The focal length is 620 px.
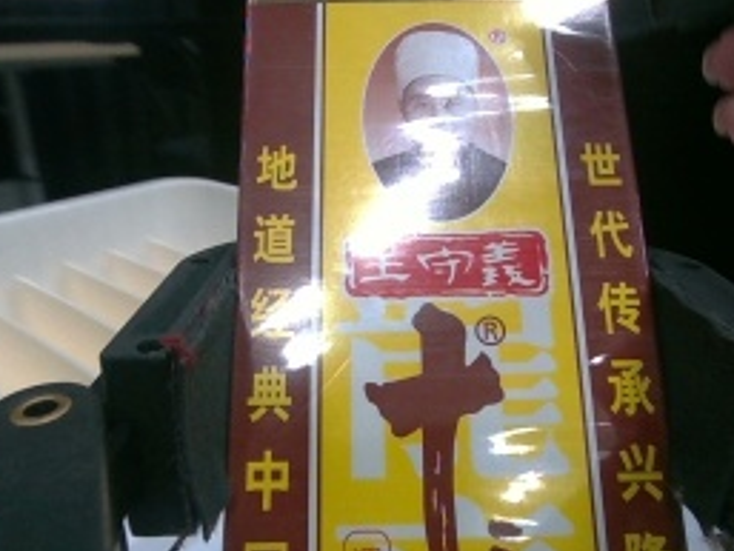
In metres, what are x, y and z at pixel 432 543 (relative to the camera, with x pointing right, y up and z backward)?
(0.007, -0.030, -0.070)

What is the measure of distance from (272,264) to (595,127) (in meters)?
0.049

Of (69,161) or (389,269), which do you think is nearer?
(389,269)

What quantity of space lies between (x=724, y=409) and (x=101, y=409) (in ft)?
0.216

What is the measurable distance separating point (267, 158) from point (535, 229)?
0.038m

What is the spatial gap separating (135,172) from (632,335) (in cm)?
256.6

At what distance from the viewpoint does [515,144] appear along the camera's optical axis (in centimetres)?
8.6

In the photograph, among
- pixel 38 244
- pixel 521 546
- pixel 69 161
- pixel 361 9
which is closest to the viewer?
pixel 521 546

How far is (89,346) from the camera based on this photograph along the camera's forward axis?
0.270 meters

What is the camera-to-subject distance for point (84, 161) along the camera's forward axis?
7.409ft

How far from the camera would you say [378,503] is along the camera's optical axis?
0.236ft

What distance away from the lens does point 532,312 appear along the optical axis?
78 millimetres

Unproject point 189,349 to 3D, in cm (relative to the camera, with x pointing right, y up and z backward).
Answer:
(-1.9, -0.8, -6.6)

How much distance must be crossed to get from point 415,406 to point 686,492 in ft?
0.111

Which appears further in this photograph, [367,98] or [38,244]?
[38,244]

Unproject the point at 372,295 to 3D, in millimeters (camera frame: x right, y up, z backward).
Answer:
(1, -3, -79)

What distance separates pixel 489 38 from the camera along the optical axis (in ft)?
0.296

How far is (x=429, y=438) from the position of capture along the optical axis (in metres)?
0.074

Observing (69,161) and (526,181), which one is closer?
(526,181)

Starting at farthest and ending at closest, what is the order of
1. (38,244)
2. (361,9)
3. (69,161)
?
(69,161) > (38,244) > (361,9)

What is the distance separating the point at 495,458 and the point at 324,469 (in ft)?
0.066

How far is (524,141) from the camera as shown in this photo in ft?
0.281

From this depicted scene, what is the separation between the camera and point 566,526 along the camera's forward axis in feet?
0.233
